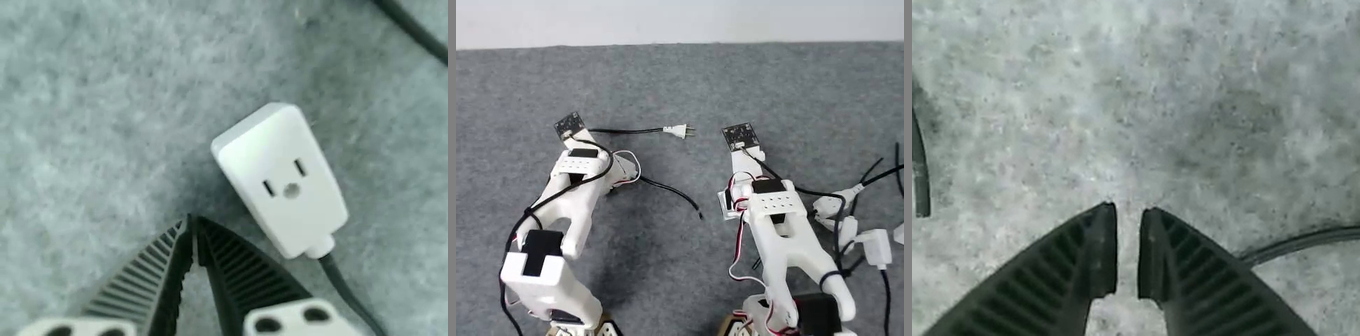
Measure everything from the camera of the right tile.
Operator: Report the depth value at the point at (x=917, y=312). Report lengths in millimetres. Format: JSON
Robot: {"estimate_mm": 154}
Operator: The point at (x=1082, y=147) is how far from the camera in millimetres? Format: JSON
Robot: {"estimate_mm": 144}
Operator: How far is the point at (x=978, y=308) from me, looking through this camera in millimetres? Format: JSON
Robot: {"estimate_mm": 96}
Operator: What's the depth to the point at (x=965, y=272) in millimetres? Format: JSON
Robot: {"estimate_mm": 152}
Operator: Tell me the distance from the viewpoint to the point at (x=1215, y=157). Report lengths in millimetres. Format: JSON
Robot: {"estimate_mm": 144}
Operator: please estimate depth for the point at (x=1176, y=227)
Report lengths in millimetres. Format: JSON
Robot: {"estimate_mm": 118}
